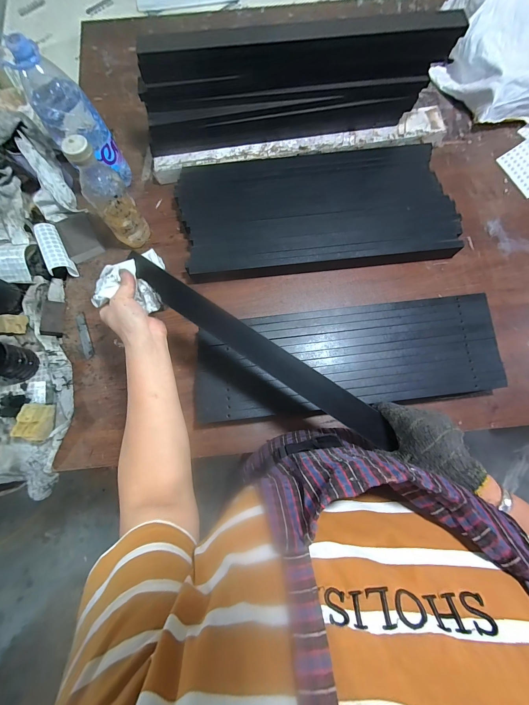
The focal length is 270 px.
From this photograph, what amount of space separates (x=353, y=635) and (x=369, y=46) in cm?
82.2

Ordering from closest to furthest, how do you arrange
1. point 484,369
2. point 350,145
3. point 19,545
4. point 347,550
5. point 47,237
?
1. point 347,550
2. point 484,369
3. point 47,237
4. point 350,145
5. point 19,545

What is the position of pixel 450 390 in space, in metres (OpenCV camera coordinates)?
(0.336, 0.069, 0.488)

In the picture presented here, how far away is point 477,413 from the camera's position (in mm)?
518

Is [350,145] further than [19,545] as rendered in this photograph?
No

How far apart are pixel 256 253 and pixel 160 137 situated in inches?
12.12

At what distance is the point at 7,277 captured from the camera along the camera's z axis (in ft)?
1.819

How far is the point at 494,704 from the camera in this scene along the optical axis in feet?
0.420

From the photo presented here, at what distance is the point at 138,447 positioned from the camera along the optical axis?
1.059 ft

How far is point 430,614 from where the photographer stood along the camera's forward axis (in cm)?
16.0

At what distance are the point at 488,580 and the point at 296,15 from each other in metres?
1.202

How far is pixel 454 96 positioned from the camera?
69.0 cm

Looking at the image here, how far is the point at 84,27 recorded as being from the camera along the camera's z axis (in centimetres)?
72.2

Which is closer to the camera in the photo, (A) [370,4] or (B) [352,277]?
(B) [352,277]

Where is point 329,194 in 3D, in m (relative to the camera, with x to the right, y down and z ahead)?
(0.139, -0.337, 0.577)

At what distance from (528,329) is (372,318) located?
1.105 ft

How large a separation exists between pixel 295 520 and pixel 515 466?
1.794 meters

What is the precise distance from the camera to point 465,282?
23.06 inches

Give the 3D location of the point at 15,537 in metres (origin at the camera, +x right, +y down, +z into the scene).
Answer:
(-1.143, 0.853, 1.240)

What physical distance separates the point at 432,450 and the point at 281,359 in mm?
215

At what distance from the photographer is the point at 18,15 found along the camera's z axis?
744mm

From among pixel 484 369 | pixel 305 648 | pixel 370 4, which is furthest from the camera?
pixel 370 4

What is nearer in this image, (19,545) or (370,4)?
(370,4)
